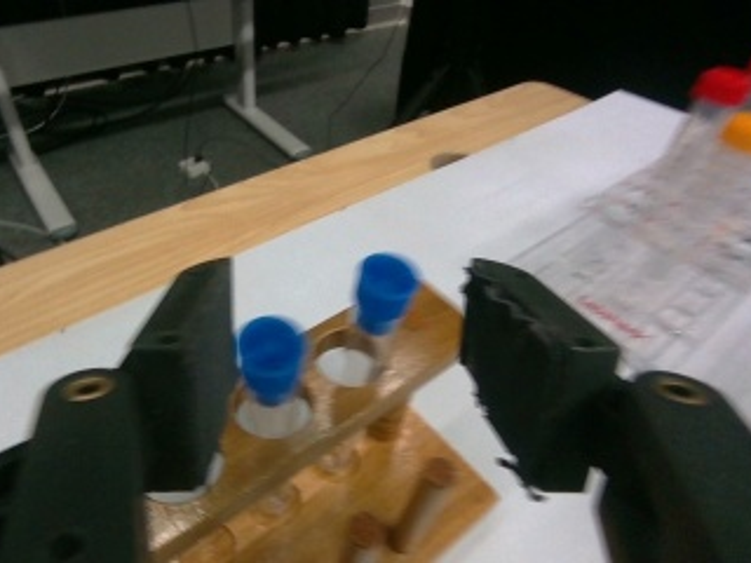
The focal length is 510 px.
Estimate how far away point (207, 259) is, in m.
0.35
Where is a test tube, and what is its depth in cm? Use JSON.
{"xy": [273, 411], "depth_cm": 12.9}
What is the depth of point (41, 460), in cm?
5.6
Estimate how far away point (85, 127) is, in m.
1.73
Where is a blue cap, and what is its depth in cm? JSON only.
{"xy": [271, 343], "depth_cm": 11.7}
